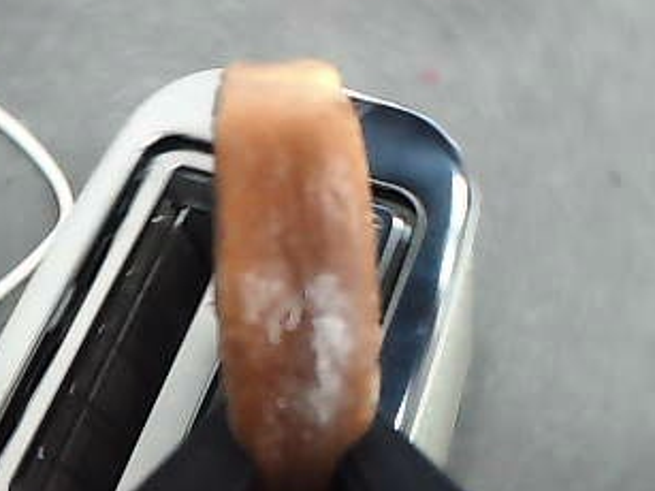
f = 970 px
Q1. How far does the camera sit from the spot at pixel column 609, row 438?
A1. Looks like 497 millimeters.

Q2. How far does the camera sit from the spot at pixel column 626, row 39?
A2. Looks like 607 millimeters.

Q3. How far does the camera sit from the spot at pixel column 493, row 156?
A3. Looks like 579 millimeters.

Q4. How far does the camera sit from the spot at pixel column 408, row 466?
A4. Looks like 102 millimeters.

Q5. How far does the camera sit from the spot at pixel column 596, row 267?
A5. Looks like 540 millimeters.

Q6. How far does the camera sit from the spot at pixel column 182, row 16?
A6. Looks like 661 millimeters.

